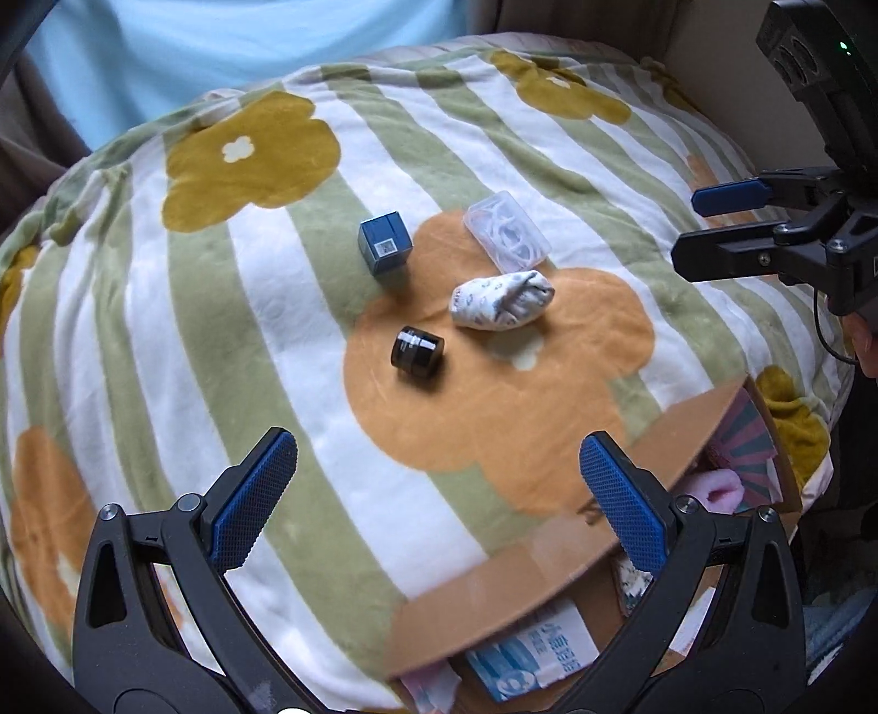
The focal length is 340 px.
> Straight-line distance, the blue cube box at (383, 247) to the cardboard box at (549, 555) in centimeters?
~25 centimeters
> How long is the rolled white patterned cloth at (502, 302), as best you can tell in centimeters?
~9 centimeters
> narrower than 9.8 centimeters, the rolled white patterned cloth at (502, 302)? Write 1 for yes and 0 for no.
1
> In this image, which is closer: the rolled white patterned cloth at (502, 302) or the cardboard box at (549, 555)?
the cardboard box
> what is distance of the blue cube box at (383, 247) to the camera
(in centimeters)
~27 centimeters
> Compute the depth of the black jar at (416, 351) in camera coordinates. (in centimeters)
~25 centimeters
